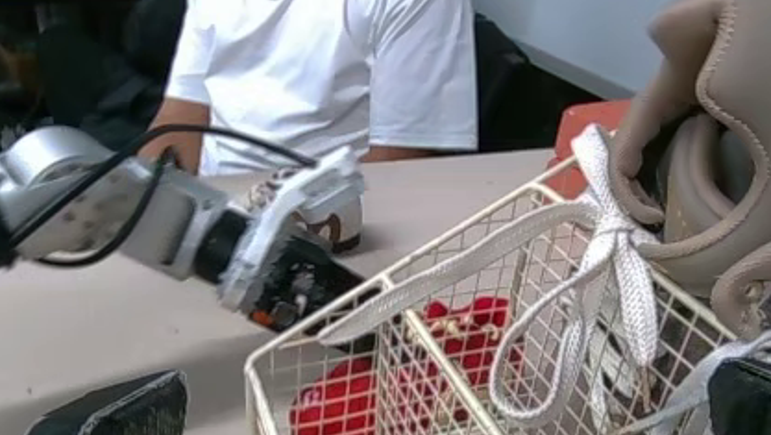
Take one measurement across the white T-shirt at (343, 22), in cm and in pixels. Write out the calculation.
True span ≈ 39.8 cm
Edge pixels: (182, 31), (472, 16)
Span in the image = √((472 - 182)² + (31 - 16)²) = 290 px
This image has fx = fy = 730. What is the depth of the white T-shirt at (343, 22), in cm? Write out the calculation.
Distance = focal length · true span / span in the image = 730 · 39.8 / 290 = 100.2 cm
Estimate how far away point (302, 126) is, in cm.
97.1
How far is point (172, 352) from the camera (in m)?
0.48
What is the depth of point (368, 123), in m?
0.97
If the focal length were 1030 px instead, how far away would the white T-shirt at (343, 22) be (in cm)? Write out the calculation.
Distance = focal length · true span / span in the image = 1030 · 39.8 / 290 = 141.4 cm
